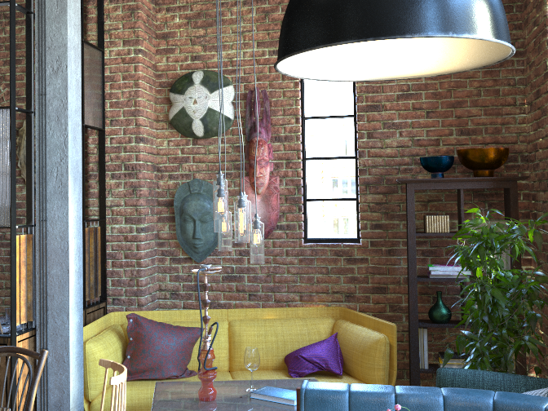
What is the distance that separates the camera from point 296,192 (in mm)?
5399

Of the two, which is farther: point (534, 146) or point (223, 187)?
point (534, 146)

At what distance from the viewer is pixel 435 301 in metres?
5.27

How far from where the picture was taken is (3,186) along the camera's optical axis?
384 cm

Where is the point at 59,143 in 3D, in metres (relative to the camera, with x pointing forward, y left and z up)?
(4.05, 1.24, 0.36)

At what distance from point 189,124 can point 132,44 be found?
0.73 m

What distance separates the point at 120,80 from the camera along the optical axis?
519cm

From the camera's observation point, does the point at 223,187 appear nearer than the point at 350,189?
Yes

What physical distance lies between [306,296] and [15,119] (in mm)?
2539

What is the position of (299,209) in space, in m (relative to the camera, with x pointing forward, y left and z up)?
(5.39, -0.19, -0.03)

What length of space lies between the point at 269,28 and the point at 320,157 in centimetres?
105

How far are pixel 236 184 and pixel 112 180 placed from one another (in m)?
0.94

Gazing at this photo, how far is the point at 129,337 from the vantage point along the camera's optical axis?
4.74 metres

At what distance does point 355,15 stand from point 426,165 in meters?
3.59

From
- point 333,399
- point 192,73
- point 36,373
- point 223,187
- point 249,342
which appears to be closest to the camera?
point 333,399

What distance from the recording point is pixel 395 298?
17.4ft

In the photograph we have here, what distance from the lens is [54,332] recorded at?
406cm

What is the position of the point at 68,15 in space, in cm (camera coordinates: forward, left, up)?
(405, 120, 111)

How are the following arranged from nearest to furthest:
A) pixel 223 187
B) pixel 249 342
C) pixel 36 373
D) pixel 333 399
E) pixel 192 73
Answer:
pixel 333 399, pixel 36 373, pixel 223 187, pixel 249 342, pixel 192 73

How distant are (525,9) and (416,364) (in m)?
2.52

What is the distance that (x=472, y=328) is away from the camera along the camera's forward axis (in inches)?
165

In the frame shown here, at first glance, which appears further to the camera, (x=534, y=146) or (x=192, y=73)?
(x=192, y=73)

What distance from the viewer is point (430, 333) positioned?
528cm
